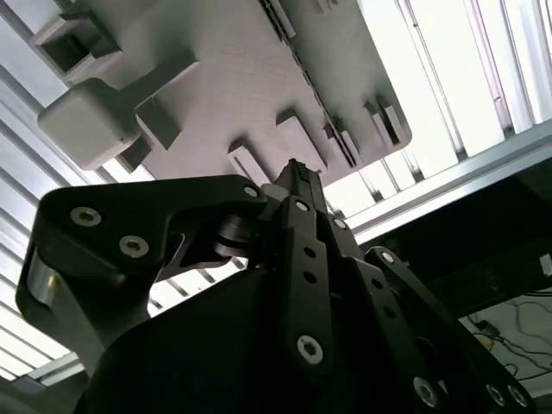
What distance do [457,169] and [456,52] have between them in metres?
0.100

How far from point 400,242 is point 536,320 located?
93.3cm

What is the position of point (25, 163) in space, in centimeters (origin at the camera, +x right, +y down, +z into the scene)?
(-22.5, -3.7, 30.4)

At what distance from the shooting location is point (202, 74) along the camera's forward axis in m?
0.255

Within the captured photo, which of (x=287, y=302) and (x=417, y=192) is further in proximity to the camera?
(x=417, y=192)

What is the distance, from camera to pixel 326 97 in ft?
0.858

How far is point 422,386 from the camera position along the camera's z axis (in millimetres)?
66

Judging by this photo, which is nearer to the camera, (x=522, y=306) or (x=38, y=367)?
(x=38, y=367)

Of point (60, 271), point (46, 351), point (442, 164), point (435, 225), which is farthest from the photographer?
point (435, 225)

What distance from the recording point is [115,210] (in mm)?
80

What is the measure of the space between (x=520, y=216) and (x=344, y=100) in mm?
997

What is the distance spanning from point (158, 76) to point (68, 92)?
0.211 feet

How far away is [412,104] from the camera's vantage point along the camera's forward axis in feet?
0.883

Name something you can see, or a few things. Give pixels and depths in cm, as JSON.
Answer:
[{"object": "fixture plate", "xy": [234, 78], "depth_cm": 25.5}]

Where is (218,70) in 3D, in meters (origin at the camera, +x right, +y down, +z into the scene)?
(-0.042, -0.100, 0.252)

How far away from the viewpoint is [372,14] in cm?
23.5

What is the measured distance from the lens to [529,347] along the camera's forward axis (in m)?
1.702

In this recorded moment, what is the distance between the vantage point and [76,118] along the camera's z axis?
5.17 inches
